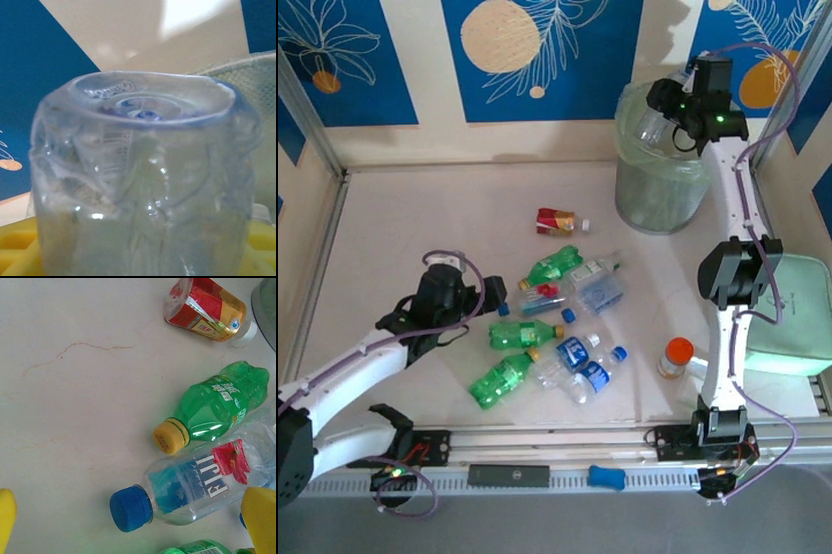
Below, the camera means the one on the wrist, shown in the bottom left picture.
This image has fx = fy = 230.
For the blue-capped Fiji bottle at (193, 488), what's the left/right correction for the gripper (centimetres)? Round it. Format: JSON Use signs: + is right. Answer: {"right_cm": 5}
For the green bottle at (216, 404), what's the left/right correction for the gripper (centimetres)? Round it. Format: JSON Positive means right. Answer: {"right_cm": 9}
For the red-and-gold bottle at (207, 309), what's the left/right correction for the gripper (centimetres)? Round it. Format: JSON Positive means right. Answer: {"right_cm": 10}
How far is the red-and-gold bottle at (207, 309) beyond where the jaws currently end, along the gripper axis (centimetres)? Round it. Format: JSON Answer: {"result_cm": 23}
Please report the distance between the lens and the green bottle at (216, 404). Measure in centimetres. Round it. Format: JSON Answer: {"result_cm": 22}
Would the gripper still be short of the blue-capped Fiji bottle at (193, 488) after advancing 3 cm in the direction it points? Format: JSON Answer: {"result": true}
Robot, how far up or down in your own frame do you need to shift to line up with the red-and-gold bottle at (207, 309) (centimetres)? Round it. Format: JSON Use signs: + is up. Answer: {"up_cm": 7}
